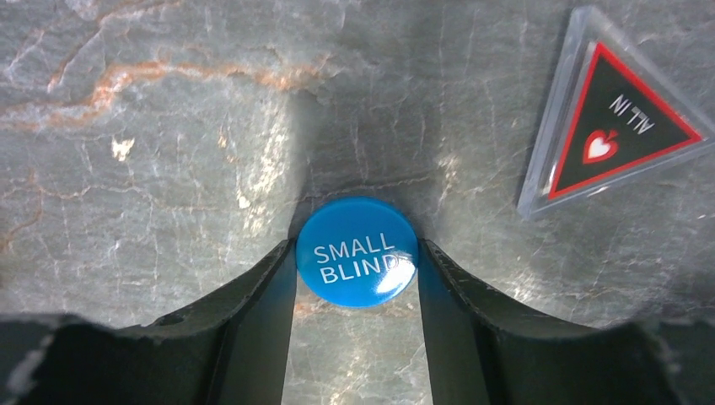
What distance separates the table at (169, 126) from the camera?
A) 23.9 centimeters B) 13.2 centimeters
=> B
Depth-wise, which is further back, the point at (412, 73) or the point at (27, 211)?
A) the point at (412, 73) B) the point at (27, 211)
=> B
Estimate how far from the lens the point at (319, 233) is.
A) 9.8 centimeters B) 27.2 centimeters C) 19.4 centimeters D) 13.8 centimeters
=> D
